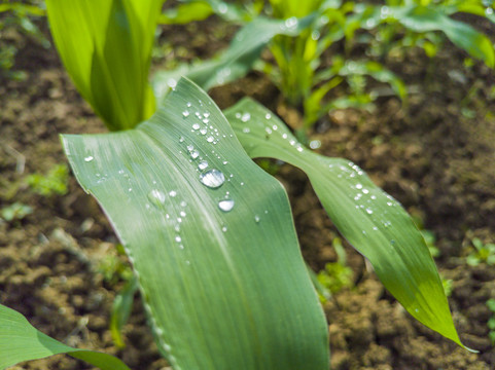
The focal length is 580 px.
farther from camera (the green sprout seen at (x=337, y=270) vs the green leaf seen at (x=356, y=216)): green sprout
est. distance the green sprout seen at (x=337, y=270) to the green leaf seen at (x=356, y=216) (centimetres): 12.3
